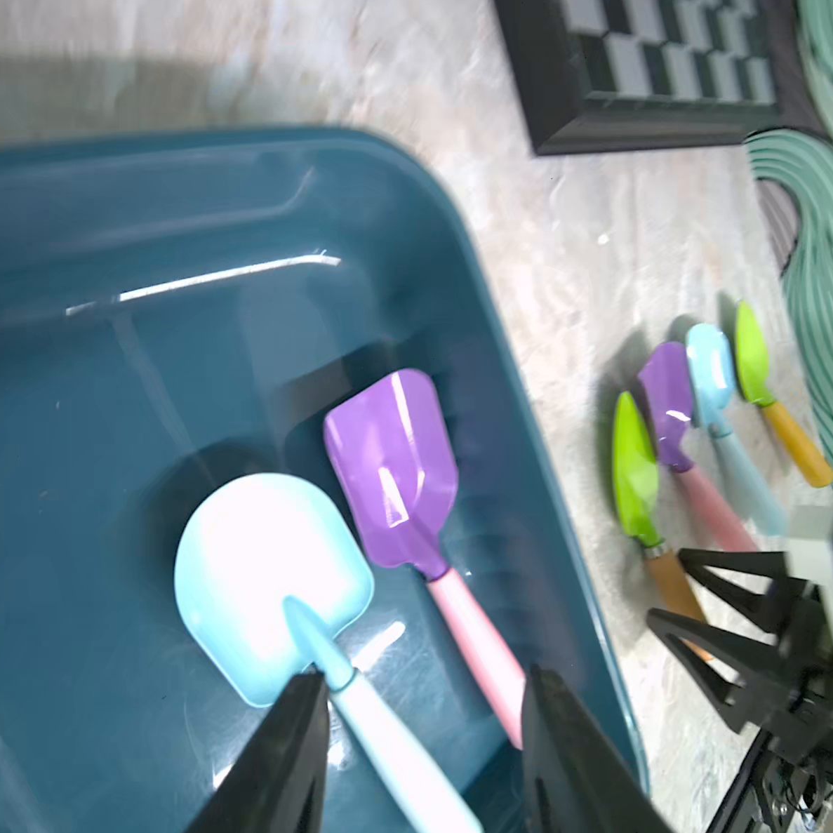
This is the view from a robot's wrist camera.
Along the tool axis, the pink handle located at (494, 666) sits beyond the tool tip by 10.6 cm.
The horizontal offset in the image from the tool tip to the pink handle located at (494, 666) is 3.7 cm right.
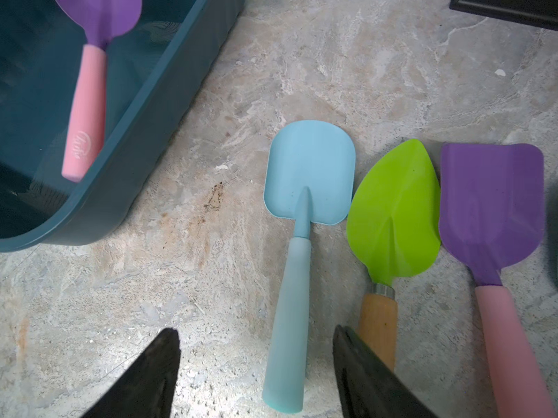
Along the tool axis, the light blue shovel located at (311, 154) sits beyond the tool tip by 14.3 cm.
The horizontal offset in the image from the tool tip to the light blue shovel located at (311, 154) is 5.3 cm right.
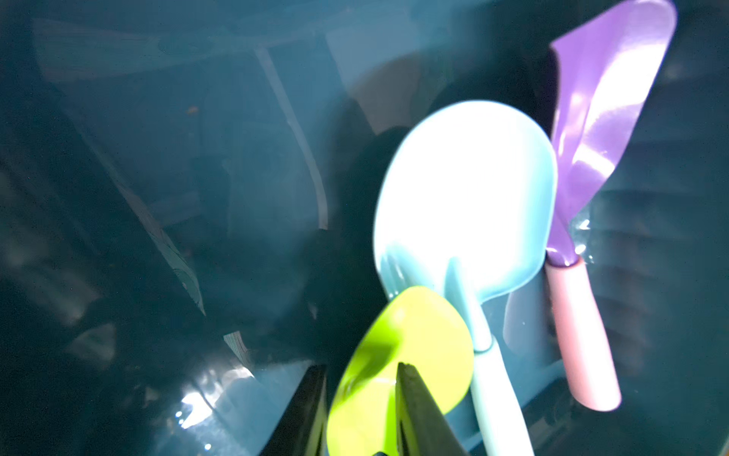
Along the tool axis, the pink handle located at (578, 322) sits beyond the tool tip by 4.3 cm.
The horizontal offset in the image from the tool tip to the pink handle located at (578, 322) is 12.2 cm right.
